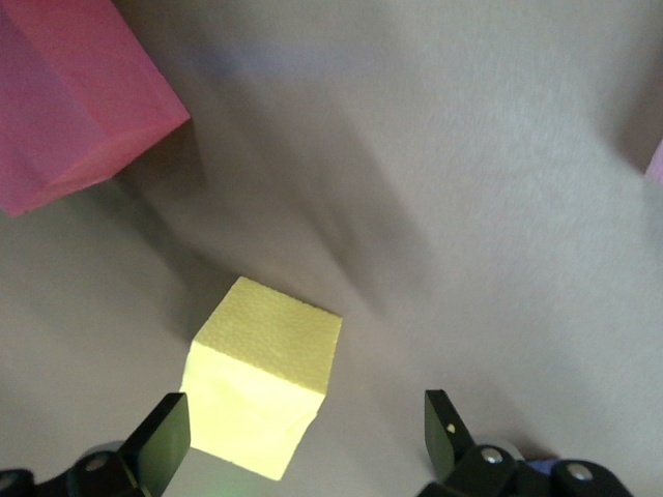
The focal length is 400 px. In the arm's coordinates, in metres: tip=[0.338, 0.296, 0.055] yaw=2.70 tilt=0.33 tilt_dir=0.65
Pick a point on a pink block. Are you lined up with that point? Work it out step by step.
Pink block: pixel (86, 100)
Where the gripper would land: (312, 379)
Error right in the image ≈ -0.070 m
Error up in the image ≈ 0.114 m
Image right, in the arm's axes = (cos(yaw), sin(yaw)) = (cos(2.70), sin(2.70)) = (-0.904, 0.427)
Image up, in the arm's axes = (-sin(yaw), cos(yaw)) = (-0.427, -0.904)
Move = error right × image right + error up × image up = -0.070 × (-0.904, 0.427) + 0.114 × (-0.427, -0.904) = (0.015, -0.133) m
Target = tip + move = (0.338, 0.296) + (0.015, -0.133) = (0.353, 0.163) m
Distance to move = √(0.015² + (-0.133)²) = 0.134 m
Lined up (within 0.02 m)? 0.134 ≥ 0.02, so no
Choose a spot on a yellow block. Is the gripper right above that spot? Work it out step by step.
Yellow block: pixel (261, 354)
Where the gripper would land: (312, 379)
Error right in the image ≈ -0.022 m
Error up in the image ≈ 0.009 m
Image right, in the arm's axes = (cos(yaw), sin(yaw)) = (cos(2.70), sin(2.70)) = (-0.904, 0.427)
Image up, in the arm's axes = (-sin(yaw), cos(yaw)) = (-0.427, -0.904)
Move = error right × image right + error up × image up = -0.022 × (-0.904, 0.427) + 0.009 × (-0.427, -0.904) = (0.016, -0.018) m
Target = tip + move = (0.338, 0.296) + (0.016, -0.018) = (0.354, 0.278) m
Distance to move = √(0.016² + (-0.018)²) = 0.024 m
Lined up (within 0.02 m)? 0.024 ≥ 0.02, so no
